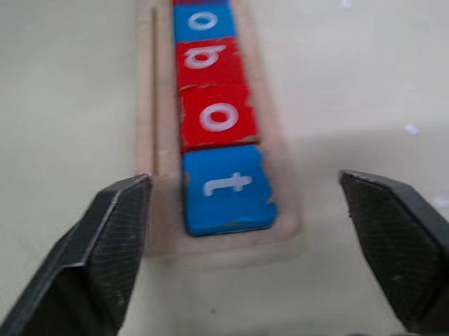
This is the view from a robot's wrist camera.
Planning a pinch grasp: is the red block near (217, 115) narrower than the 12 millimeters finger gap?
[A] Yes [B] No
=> B
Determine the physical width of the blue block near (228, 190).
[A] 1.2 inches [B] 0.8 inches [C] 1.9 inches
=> A
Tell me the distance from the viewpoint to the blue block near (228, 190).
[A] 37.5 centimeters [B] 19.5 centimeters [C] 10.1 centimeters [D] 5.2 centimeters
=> C
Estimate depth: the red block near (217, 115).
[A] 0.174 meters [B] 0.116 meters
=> B
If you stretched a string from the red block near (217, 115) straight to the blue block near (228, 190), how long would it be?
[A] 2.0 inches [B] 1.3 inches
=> B
